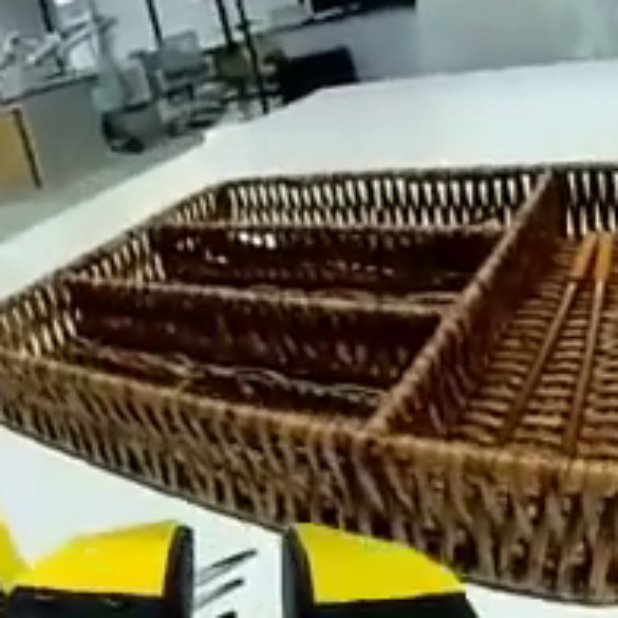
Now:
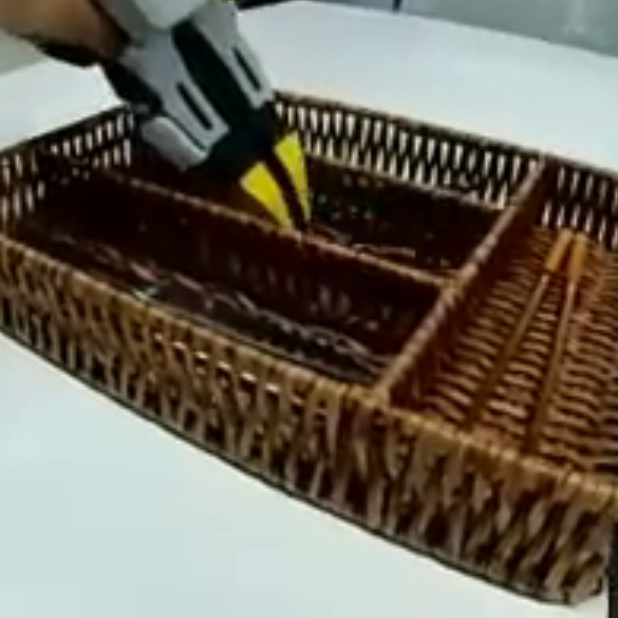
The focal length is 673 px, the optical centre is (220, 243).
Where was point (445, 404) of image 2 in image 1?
[473, 429]
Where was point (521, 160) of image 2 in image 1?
[529, 178]
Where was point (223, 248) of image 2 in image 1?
[243, 330]
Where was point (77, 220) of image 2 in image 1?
[117, 336]
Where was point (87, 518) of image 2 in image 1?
hidden
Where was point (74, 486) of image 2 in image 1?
hidden
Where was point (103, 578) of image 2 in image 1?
out of view
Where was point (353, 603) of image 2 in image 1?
out of view
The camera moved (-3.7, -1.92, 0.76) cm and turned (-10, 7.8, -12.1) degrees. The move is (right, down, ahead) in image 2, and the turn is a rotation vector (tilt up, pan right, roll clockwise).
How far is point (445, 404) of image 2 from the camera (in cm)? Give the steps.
Same point in image 1: (473, 429)
Lens distortion: too large to triangulate
Depth by eye ≈ 24.7 cm
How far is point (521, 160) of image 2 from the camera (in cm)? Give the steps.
Same point in image 1: (529, 178)
Lens distortion: too large to triangulate
Depth by eye ≈ 36.4 cm
